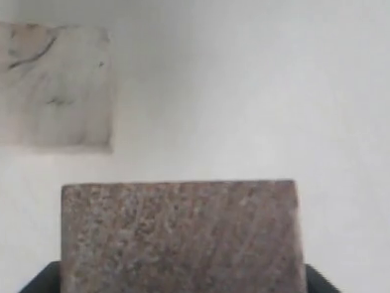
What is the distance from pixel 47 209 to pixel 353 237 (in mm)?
123

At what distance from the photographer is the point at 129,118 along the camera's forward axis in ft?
0.635

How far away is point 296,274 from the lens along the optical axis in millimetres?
92

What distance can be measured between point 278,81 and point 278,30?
0.021 meters

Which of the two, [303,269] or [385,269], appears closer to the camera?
[303,269]

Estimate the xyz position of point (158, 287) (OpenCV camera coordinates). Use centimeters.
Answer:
(-0.7, 2.6, 9.0)

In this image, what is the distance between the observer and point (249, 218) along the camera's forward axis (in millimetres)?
93

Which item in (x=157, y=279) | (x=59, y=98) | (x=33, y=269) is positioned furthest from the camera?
(x=33, y=269)

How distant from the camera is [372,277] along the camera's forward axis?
0.202 meters

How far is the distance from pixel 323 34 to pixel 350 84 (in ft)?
0.078

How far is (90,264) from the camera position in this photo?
9.1 cm

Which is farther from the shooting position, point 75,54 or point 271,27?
point 271,27

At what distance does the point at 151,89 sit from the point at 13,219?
73 millimetres

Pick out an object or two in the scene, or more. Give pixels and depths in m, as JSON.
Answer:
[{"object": "smallest cube", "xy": [47, 83], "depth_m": 0.152}, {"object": "tan cube", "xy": [180, 292], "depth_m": 0.090}]

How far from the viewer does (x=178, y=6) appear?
0.657 feet

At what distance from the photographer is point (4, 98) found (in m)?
0.150

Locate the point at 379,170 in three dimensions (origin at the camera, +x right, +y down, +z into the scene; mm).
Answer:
(76, 10, 206)

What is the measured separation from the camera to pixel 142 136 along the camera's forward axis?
0.635 ft
